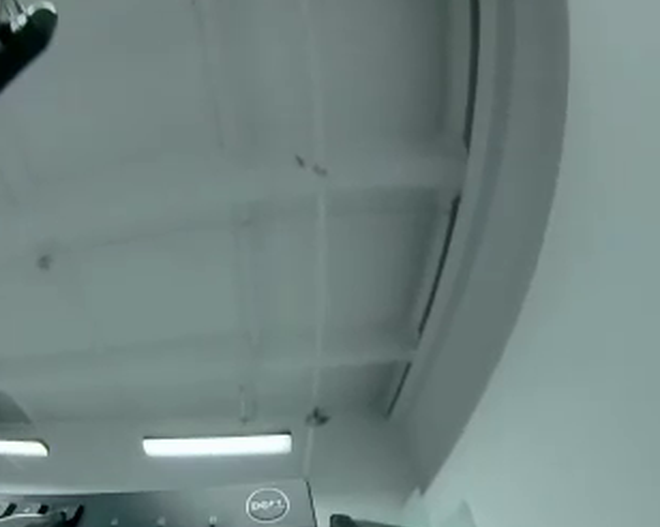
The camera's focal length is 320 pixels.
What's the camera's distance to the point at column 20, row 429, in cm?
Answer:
223
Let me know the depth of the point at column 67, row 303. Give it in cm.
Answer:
199
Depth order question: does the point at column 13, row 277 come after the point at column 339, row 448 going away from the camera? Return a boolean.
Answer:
False
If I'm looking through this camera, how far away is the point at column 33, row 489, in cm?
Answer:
173
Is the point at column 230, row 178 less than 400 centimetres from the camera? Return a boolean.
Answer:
True
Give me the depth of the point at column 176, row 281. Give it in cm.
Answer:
223
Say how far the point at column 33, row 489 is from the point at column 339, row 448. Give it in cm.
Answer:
324
